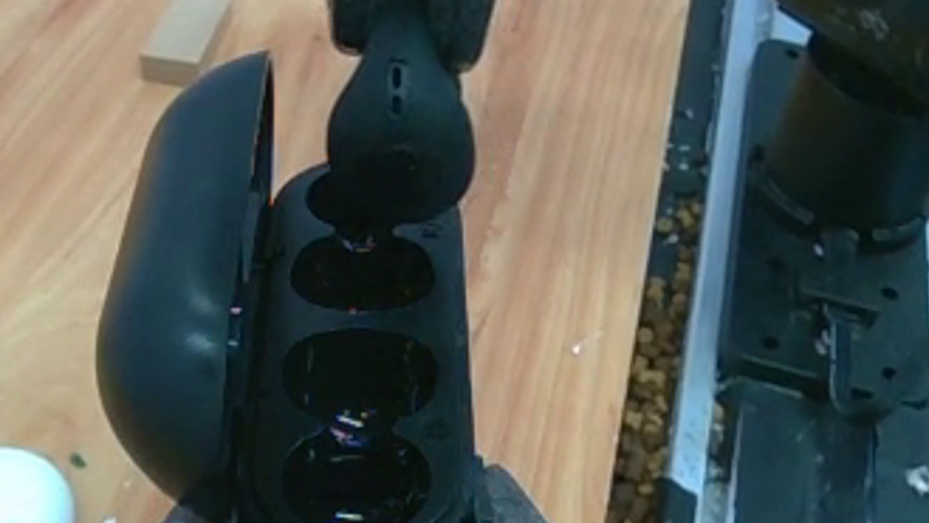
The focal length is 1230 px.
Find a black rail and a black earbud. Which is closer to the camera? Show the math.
Black rail: at (851, 507), depth ≈ 37.2 cm
Black earbud: at (402, 125), depth ≈ 12.4 cm
Comparison: 12.4 < 37.2
Answer: black earbud
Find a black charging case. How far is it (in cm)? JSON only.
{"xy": [365, 397], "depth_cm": 13.5}
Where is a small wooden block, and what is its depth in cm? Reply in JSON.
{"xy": [187, 32], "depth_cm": 49.1}
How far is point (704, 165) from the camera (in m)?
0.482
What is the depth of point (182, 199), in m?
0.124
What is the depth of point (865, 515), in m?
0.370
